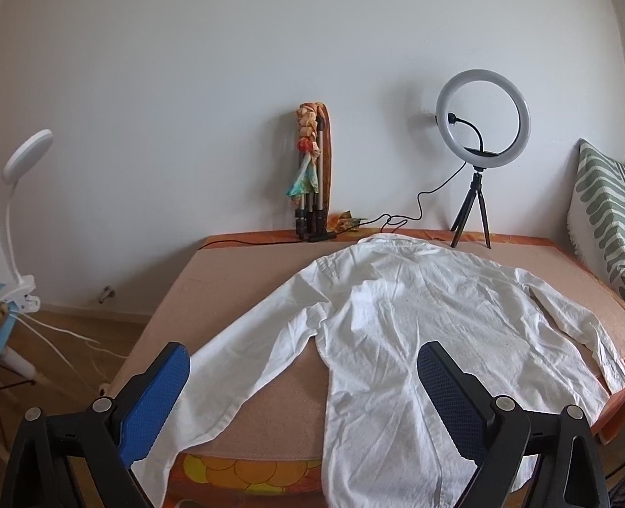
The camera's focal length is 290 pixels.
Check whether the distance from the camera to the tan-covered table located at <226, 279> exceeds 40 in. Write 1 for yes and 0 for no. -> 0
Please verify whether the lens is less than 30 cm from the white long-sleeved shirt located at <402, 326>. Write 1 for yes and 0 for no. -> 0
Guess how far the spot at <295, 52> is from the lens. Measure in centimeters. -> About 54.5 cm.
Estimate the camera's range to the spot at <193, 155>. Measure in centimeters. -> About 65.1 cm.
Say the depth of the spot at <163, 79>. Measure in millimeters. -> About 549 mm.
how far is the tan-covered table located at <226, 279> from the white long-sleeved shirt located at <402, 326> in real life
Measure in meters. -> About 0.333 m.
